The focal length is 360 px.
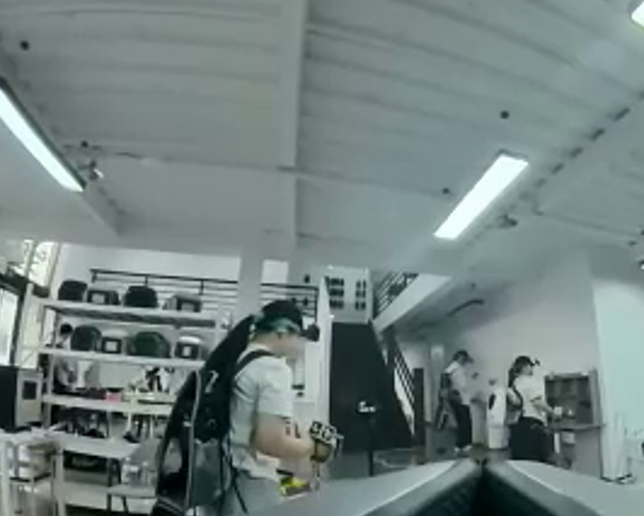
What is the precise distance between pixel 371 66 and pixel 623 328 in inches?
148.38

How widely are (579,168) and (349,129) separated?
1.69 m

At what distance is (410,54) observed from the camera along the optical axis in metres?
1.81

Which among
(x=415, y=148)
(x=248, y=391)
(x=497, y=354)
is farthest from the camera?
(x=497, y=354)

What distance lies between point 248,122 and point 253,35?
2.416 ft

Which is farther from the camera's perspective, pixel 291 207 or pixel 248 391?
pixel 291 207

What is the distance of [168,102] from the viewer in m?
2.47

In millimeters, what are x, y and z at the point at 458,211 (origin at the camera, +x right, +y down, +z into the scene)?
(944, -340, 2468)

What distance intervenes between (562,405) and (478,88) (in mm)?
3618

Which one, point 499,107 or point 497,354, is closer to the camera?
point 499,107

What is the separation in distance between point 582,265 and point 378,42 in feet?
10.99

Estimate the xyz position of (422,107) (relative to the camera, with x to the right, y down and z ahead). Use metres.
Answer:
(0.574, -0.953, 2.168)

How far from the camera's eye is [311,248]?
4.29 metres

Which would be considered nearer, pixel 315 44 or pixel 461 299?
pixel 315 44

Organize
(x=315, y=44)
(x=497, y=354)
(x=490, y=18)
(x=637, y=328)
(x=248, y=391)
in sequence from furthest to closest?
(x=497, y=354) > (x=637, y=328) > (x=315, y=44) > (x=490, y=18) > (x=248, y=391)

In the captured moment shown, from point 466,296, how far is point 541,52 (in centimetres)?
436.3

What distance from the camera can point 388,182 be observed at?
114.32 inches

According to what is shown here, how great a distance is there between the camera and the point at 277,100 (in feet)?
7.63

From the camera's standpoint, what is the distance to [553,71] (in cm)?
162.6

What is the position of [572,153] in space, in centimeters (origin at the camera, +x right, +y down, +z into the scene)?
(176.6, -82.2, 220.0)

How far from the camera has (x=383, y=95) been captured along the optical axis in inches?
84.15

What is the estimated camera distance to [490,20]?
4.877 ft

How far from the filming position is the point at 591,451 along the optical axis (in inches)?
110.27
